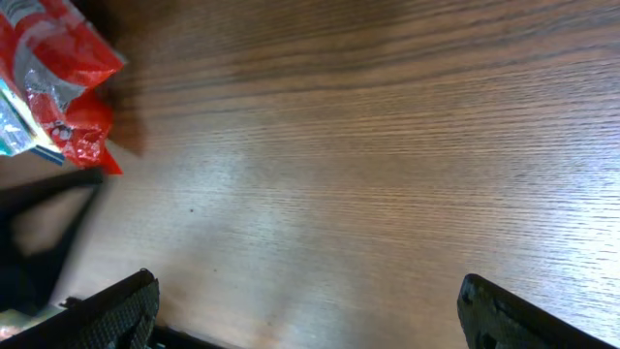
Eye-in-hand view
Question: Where does the red snack bag seen at x=59, y=59 lie vertically with respect to the gripper's line of approach, according to the wrist camera?
Answer: Up: 5.6 cm.

Question: Find the left/right offset of the red snack bag seen at x=59, y=59 relative to the tips of the gripper.
Answer: Left: 15.0 cm.

Question: Measured only along the gripper's pointing direction, how far away from the fingertips is the red snack bag seen at x=59, y=59?
Answer: 12.7 cm.

